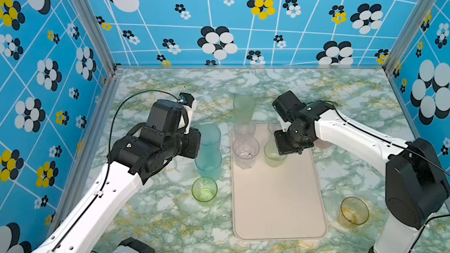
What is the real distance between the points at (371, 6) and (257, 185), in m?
0.750
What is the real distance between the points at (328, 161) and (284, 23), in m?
0.532
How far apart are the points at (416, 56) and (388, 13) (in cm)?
19.2
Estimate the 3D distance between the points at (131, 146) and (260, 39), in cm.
78.0
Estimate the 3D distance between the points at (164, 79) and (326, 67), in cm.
69.6
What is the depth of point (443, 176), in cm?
49.6
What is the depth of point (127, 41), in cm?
117.5
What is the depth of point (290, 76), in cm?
120.3
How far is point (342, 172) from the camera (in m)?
0.931
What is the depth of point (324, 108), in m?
0.654
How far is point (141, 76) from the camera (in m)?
1.199
